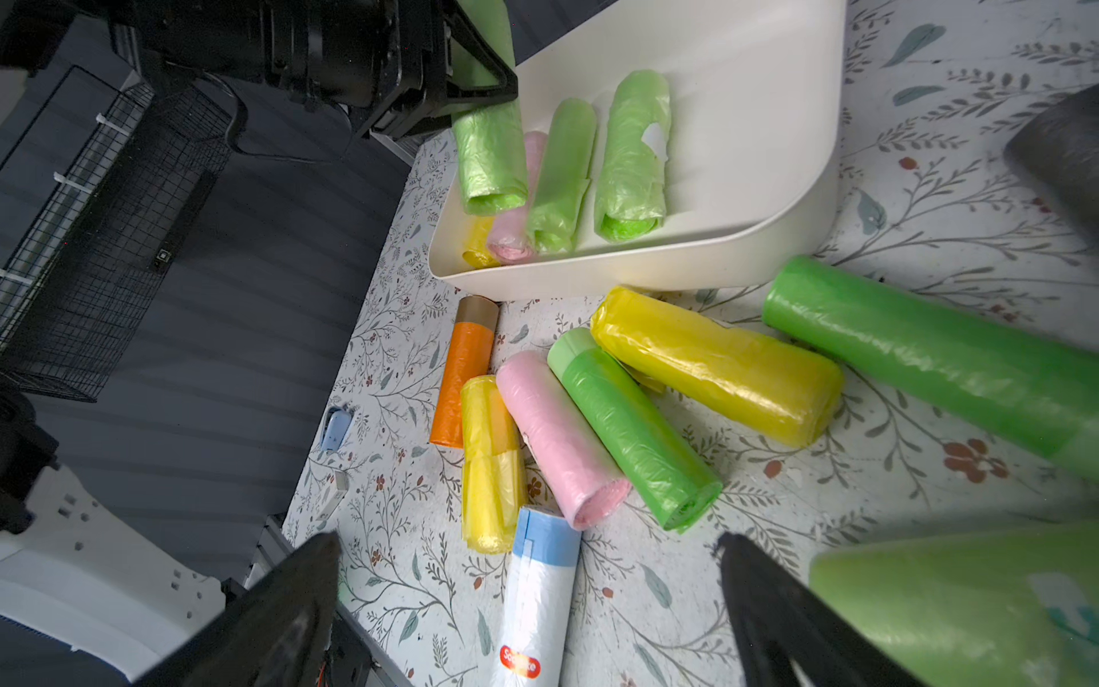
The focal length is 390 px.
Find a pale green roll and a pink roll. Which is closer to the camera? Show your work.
Pale green roll: pixel (562, 177), depth ≈ 37.6 cm
Pink roll: pixel (589, 485), depth ≈ 24.5 cm
Depths: 24.5 < 37.6
Closer to the camera: pink roll
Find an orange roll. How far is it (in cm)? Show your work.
Pixel: (475, 323)
Opposite edges: (449, 447), (481, 297)
Apparent size = √((481 - 449)² + (447 - 297)²) = 153 px
Actual size ≈ 14.6 cm
Depth = focal length × actual size / apparent size = 390 × 14.6 / 153 = 37.2 cm
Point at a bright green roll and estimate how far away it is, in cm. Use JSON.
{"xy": [944, 351], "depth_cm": 17.0}
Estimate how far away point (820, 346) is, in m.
0.21
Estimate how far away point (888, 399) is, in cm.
20.4
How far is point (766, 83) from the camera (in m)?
0.31
